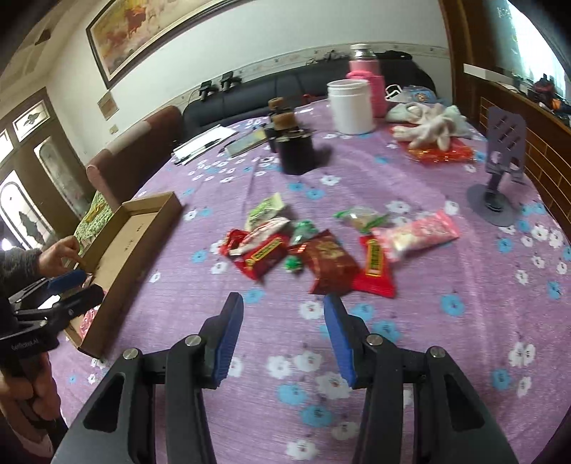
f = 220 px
Looking through the camera, the point at (235, 54) is about 117.9 centimeters away.
Going straight from the point at (296, 297) to the point at (312, 352) covers 5.4 centimeters.
Depth-wise, the point at (400, 87) exceeds the point at (429, 258) by 80.1 centimeters.
From the lens, the point at (312, 352) is about 15.3 centimeters away.
In this photo, of the point at (218, 134) and the point at (440, 327), the more distant one is the point at (218, 134).
The z-distance from the camera to the point at (296, 297) is 19.1 centimeters.
